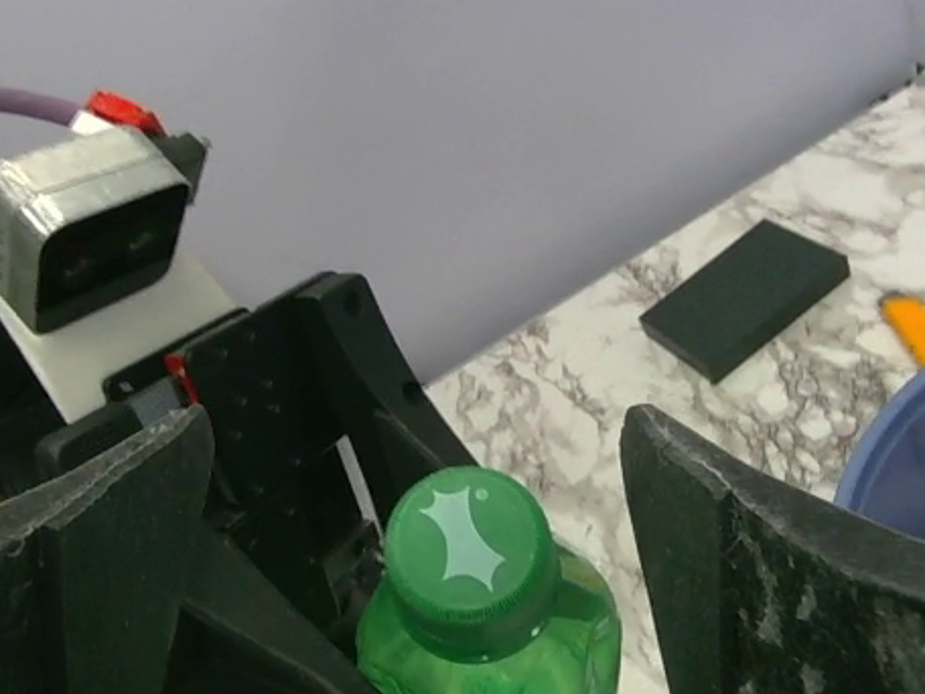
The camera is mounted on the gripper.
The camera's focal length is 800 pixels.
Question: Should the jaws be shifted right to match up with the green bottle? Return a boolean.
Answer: True

